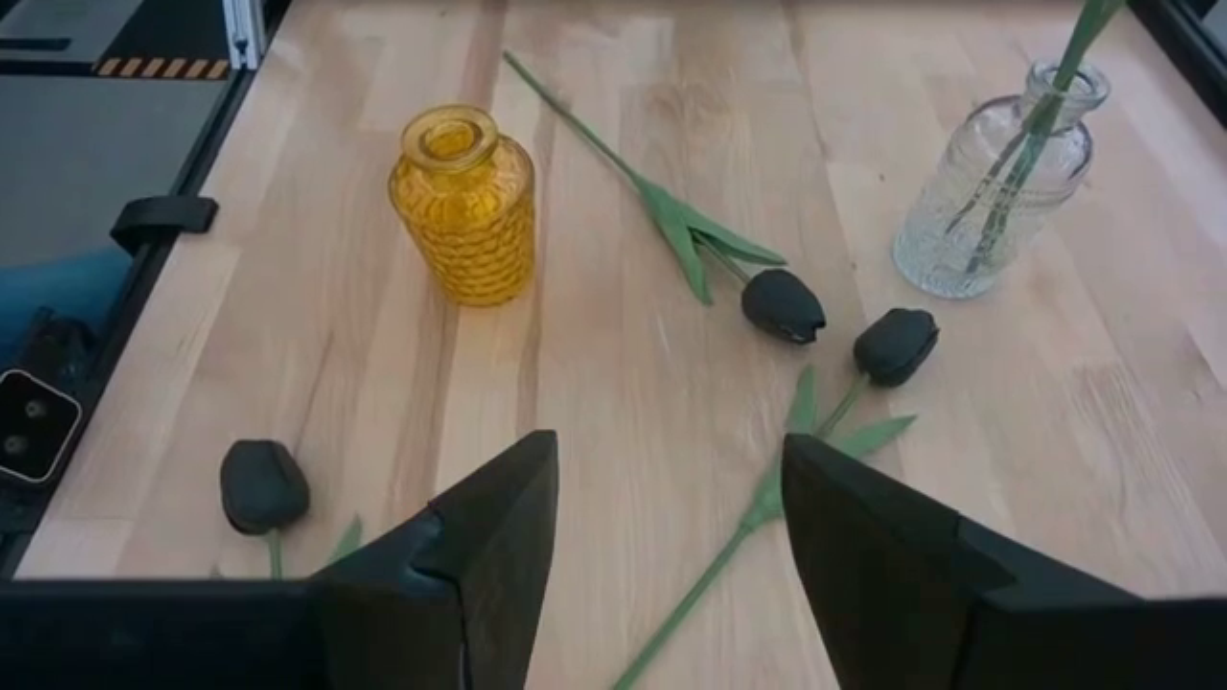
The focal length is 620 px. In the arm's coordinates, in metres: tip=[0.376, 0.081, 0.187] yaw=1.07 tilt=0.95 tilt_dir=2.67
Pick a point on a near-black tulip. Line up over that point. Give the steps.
Near-black tulip: pixel (892, 347)
Where the gripper would land: (661, 636)
Gap right in the picture ~ 0.121 m
Gap up in the picture ~ 0.129 m
Picture right, in the arm's axes = (cos(yaw), sin(yaw)) = (cos(1.07), sin(1.07)) = (0.480, 0.877)
Picture up, in the arm's axes = (-sin(yaw), cos(yaw)) = (-0.877, 0.480)
Move = gap right * picture right + gap up * picture up = 0.121 * (0.480, 0.877) + 0.129 * (-0.877, 0.480) = (-0.055, 0.168) m
New position = tip + move = (0.376, 0.081) + (-0.055, 0.168) = (0.321, 0.249) m
Length of the move = sqrt((-0.055)**2 + 0.168**2) = 0.177 m
Lined up to begin with (within 0.02 m)? 0.177 >= 0.02, so no
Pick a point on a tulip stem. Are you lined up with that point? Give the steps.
Tulip stem: pixel (731, 265)
Where the gripper would land: (661, 636)
Gap right in the picture ~ 0.049 m
Gap up in the picture ~ 0.198 m
Picture right, in the arm's axes = (cos(yaw), sin(yaw)) = (cos(1.07), sin(1.07)) = (0.480, 0.877)
Picture up, in the arm's axes = (-sin(yaw), cos(yaw)) = (-0.877, 0.480)
Move = gap right * picture right + gap up * picture up = 0.049 * (0.480, 0.877) + 0.198 * (-0.877, 0.480) = (-0.150, 0.138) m
New position = tip + move = (0.376, 0.081) + (-0.150, 0.138) = (0.226, 0.219) m
Length of the move = sqrt((-0.150)**2 + 0.138**2) = 0.204 m
Lined up (within 0.02 m)? 0.204 >= 0.02, so no
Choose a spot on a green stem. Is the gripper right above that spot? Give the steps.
Green stem: pixel (275, 535)
Where the gripper would land: (661, 636)
Gap right in the picture ~ -0.177 m
Gap up in the picture ~ 0.041 m
Picture right, in the arm's axes = (cos(yaw), sin(yaw)) = (cos(1.07), sin(1.07)) = (0.480, 0.877)
Picture up, in the arm's axes = (-sin(yaw), cos(yaw)) = (-0.877, 0.480)
Move = gap right * picture right + gap up * picture up = -0.177 * (0.480, 0.877) + 0.041 * (-0.877, 0.480) = (-0.121, -0.136) m
New position = tip + move = (0.376, 0.081) + (-0.121, -0.136) = (0.255, -0.055) m
Length of the move = sqrt((-0.121)**2 + (-0.136)**2) = 0.182 m
Lined up (within 0.02 m)? 0.182 >= 0.02, so no
